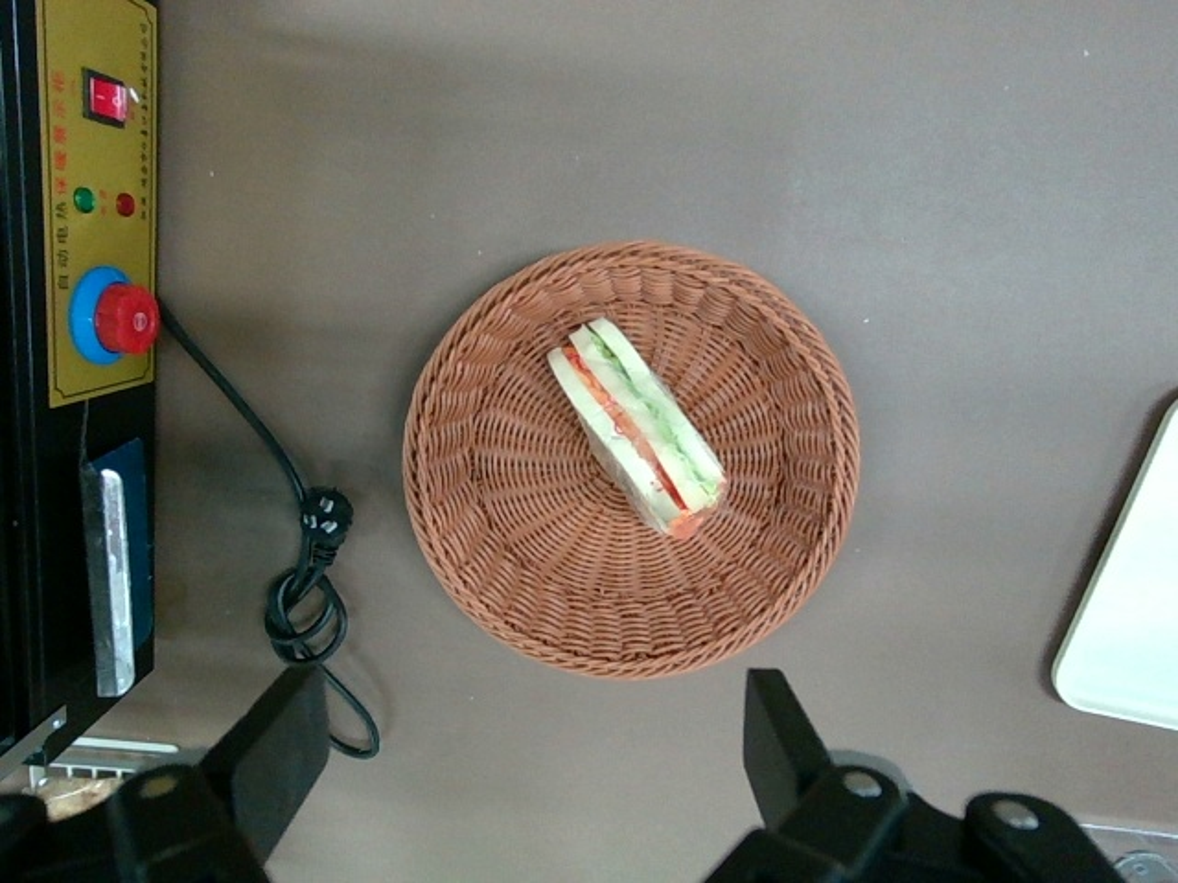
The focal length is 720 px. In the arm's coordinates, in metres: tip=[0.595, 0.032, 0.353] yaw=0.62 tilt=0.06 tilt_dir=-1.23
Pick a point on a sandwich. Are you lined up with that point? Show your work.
Sandwich: pixel (639, 427)
Spot straight below the gripper: (579, 430)
Offset right in the image ~ 0.035 m
Offset up in the image ~ 0.008 m
Image right, in the arm's axes = (cos(yaw), sin(yaw)) = (cos(0.62), sin(0.62)) = (0.814, 0.581)
Image up, in the arm's axes = (-sin(yaw), cos(yaw)) = (-0.581, 0.814)
Move = offset right * image right + offset up * image up = 0.035 * (0.814, 0.581) + 0.008 * (-0.581, 0.814) = (0.024, 0.027) m
New position = tip + move = (0.595, 0.032) + (0.024, 0.027) = (0.619, 0.059) m
Length of the move = sqrt(0.024**2 + 0.027**2) = 0.036 m
Lined up (within 0.02 m)? 0.036 >= 0.02, so no
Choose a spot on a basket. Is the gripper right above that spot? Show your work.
Basket: pixel (479, 534)
Spot straight below the gripper: (579, 430)
Offset right in the image ~ -0.073 m
Offset up in the image ~ -0.083 m
Image right, in the arm's axes = (cos(yaw), sin(yaw)) = (cos(0.62), sin(0.62)) = (0.814, 0.581)
Image up, in the arm's axes = (-sin(yaw), cos(yaw)) = (-0.581, 0.814)
Move = offset right * image right + offset up * image up = -0.073 * (0.814, 0.581) + (-0.083) * (-0.581, 0.814) = (-0.011, -0.110) m
New position = tip + move = (0.595, 0.032) + (-0.011, -0.110) = (0.584, -0.078) m
Length of the move = sqrt((-0.011)**2 + (-0.110)**2) = 0.111 m
Lined up (within 0.02 m)? 0.111 >= 0.02, so no
